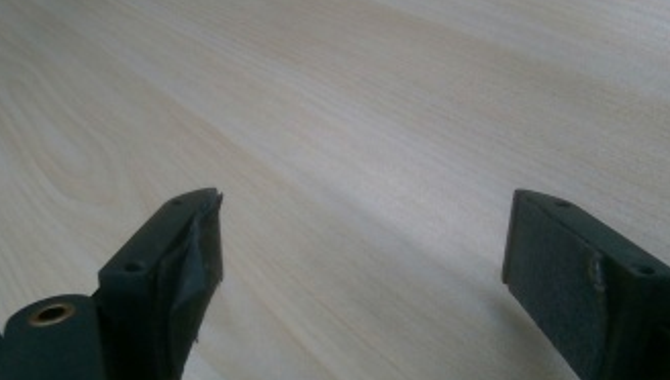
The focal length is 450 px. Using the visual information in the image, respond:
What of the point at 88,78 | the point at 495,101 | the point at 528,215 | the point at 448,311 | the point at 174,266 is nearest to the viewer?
the point at 174,266

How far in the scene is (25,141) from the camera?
0.21 m

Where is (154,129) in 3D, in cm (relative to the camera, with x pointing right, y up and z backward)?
(-7.7, 2.6, -18.7)

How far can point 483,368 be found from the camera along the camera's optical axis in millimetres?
116

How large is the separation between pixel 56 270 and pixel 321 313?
110 mm

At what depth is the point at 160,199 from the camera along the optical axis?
16.9 cm

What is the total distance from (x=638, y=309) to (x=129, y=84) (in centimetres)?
20.8

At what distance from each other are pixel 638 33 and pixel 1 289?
248mm

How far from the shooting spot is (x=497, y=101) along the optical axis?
147mm

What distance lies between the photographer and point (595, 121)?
13.5cm

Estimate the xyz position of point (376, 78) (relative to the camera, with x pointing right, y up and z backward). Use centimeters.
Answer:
(1.5, 4.1, -16.5)

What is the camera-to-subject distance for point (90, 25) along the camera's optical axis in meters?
0.24

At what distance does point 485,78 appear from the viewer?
5.97 inches

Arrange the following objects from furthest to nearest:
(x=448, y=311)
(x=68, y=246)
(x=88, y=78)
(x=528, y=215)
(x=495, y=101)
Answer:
(x=88, y=78), (x=68, y=246), (x=495, y=101), (x=448, y=311), (x=528, y=215)

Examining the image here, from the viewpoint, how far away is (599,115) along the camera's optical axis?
0.444 ft

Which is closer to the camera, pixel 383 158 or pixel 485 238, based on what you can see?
pixel 485 238

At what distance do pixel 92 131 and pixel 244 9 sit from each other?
0.292 ft

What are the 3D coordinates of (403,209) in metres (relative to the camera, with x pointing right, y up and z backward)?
(0.021, -0.006, -0.141)

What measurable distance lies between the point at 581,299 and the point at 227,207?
116 mm

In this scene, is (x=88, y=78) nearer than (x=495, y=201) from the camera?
No

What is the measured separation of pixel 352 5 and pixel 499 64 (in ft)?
0.22

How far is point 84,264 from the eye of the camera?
0.17 meters
